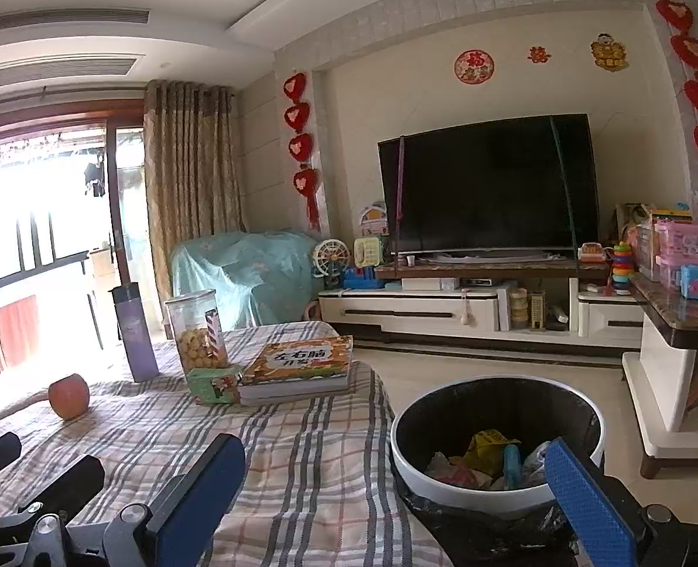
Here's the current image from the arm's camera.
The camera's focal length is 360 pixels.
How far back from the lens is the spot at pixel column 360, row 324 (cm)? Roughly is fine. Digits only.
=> 213
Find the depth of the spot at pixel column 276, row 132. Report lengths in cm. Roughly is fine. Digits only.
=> 272
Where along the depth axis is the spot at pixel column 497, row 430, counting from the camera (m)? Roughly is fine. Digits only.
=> 0.36
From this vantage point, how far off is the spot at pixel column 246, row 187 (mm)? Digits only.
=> 3027
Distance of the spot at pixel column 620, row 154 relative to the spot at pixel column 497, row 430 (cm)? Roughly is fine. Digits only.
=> 180
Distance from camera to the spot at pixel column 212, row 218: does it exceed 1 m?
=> Yes.
